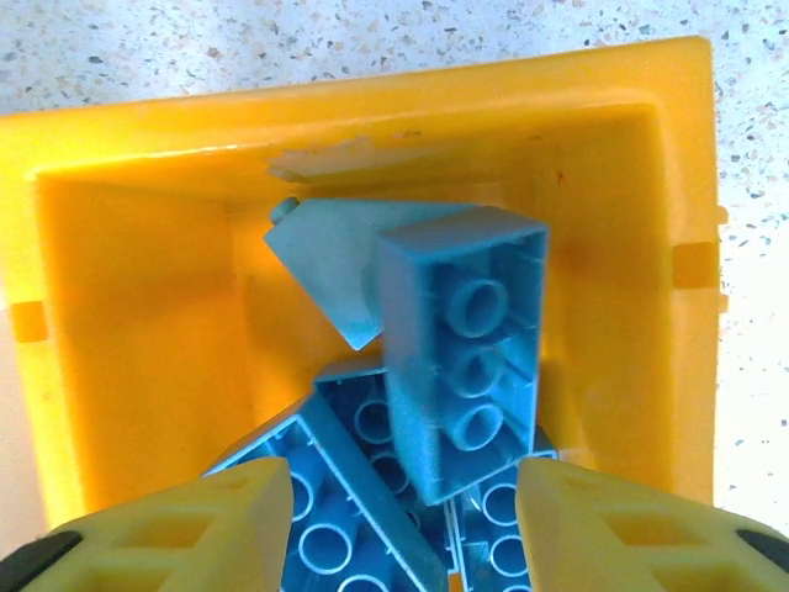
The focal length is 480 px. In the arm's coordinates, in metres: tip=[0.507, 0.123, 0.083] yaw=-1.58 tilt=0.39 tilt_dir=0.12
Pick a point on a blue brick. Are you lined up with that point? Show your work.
Blue brick: pixel (461, 345)
Where the gripper would land: (407, 440)
Offset right in the image: about 0.012 m
Offset up in the image: about 0.025 m
Image right, in the arm's axes = (cos(yaw), sin(yaw)) = (cos(-1.58), sin(-1.58)) = (-0.009, -1.000)
Image up, in the arm's axes = (-sin(yaw), cos(yaw)) = (1.000, -0.009)
Move = offset right * image right + offset up * image up = 0.012 * (-0.009, -1.000) + 0.025 * (1.000, -0.009) = (0.025, -0.012) m
Target = tip + move = (0.507, 0.123) + (0.025, -0.012) = (0.532, 0.111) m
Distance to move = sqrt(0.025^2 + (-0.012)^2) = 0.028 m
Lined up (within 0.02 m)? 0.028 >= 0.02, so no
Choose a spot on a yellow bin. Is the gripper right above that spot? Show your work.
Yellow bin: pixel (123, 310)
Where the gripper would land: (407, 440)
Offset right in the image: about -0.060 m
Offset up in the image: about 0.032 m
Image right, in the arm's axes = (cos(yaw), sin(yaw)) = (cos(-1.58), sin(-1.58)) = (-0.009, -1.000)
Image up, in the arm's axes = (-sin(yaw), cos(yaw)) = (1.000, -0.009)
Move = offset right * image right + offset up * image up = -0.060 * (-0.009, -1.000) + 0.032 * (1.000, -0.009) = (0.033, 0.060) m
Target = tip + move = (0.507, 0.123) + (0.033, 0.060) = (0.540, 0.183) m
Distance to move = sqrt(0.033^2 + 0.060^2) = 0.068 m
Lined up (within 0.02 m)? 0.068 >= 0.02, so no
